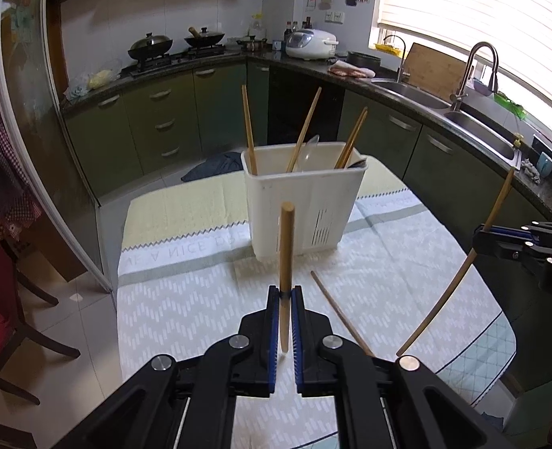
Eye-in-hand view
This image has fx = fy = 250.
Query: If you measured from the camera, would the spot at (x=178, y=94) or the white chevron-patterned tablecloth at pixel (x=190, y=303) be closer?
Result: the white chevron-patterned tablecloth at pixel (x=190, y=303)
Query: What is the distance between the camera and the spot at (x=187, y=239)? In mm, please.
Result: 391mm
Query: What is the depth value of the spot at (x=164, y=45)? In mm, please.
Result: 1184mm
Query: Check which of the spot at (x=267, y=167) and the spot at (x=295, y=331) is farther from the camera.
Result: the spot at (x=267, y=167)
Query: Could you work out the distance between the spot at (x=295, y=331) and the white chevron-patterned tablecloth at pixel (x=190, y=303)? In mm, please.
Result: 268mm
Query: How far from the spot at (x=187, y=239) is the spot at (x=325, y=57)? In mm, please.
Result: 1444mm
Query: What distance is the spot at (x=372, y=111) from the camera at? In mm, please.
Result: 908mm
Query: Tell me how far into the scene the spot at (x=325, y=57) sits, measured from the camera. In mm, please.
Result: 1257mm
